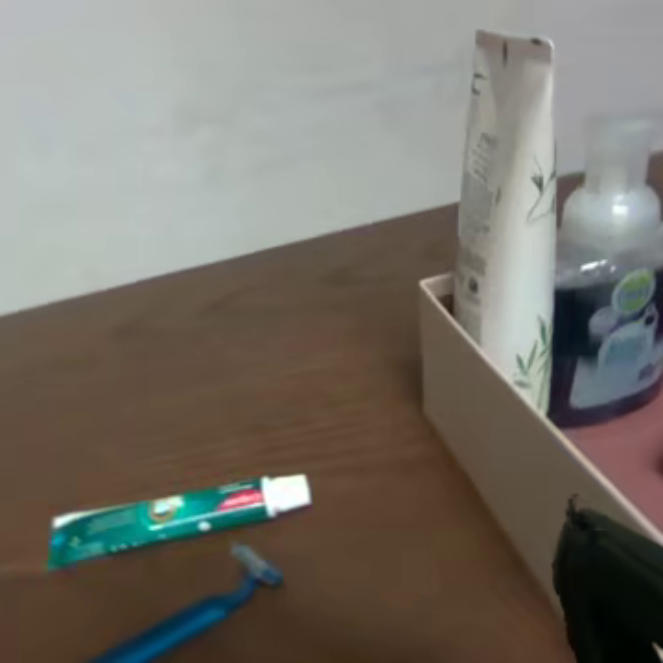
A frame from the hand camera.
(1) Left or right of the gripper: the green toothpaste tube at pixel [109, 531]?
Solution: Left.
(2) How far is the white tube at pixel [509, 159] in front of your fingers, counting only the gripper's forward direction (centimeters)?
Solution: 17.2 cm.
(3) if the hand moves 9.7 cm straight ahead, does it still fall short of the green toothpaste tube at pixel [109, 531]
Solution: Yes.
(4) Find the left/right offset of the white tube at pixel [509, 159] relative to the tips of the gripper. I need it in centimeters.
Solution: Right: 10.0 cm.
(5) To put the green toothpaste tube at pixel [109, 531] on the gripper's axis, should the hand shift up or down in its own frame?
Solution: Down.
